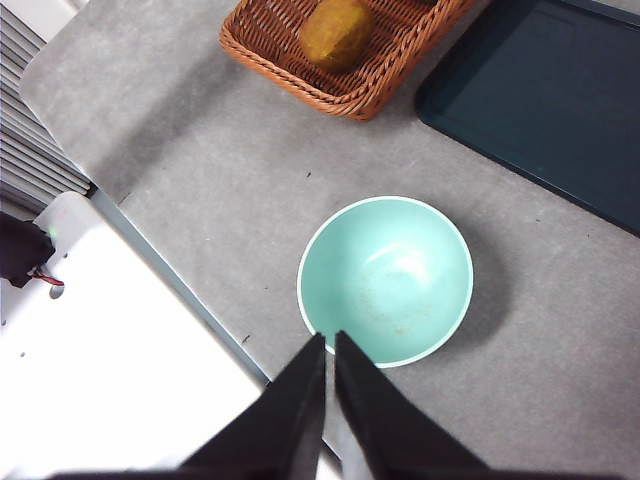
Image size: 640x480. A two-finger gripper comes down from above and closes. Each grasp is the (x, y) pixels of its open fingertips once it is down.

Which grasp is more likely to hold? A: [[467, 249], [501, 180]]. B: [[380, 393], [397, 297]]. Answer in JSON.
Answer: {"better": "B", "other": "finger_hits_object"}

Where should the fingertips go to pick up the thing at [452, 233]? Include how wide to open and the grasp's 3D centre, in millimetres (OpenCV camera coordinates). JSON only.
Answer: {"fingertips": [[293, 287], [382, 294]], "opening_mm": 71, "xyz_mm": [6, 39, 338]}

